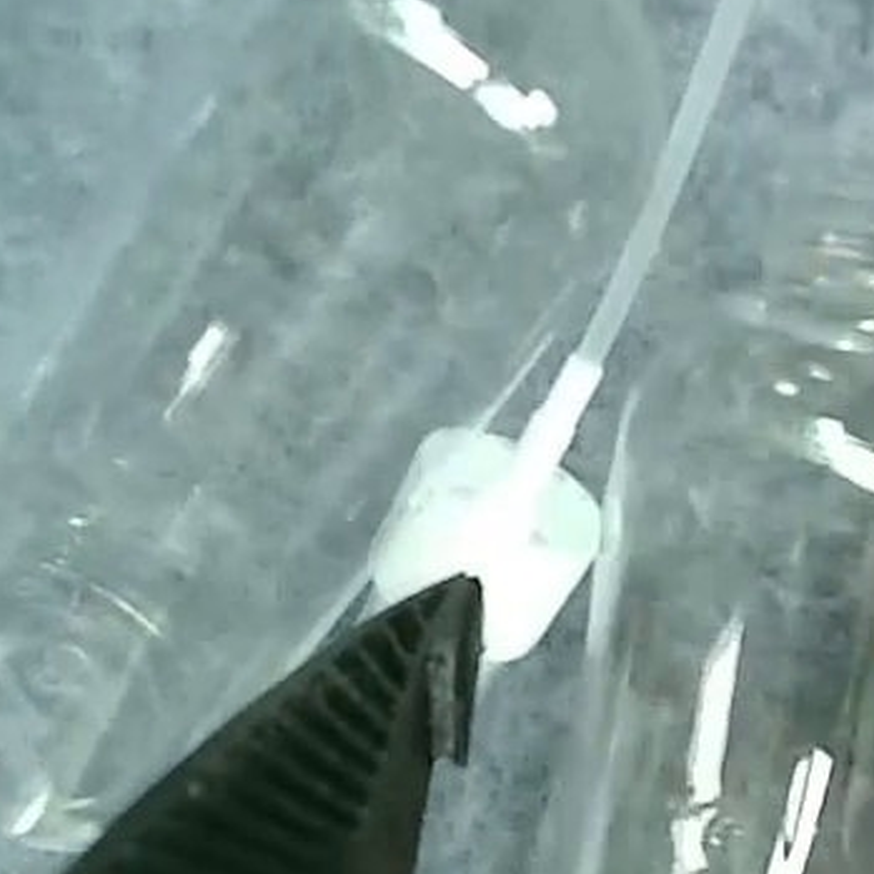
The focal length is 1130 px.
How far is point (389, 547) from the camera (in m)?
0.14
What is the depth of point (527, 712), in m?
0.15
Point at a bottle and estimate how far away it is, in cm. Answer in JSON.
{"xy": [401, 156], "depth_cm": 12.4}
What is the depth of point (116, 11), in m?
0.12
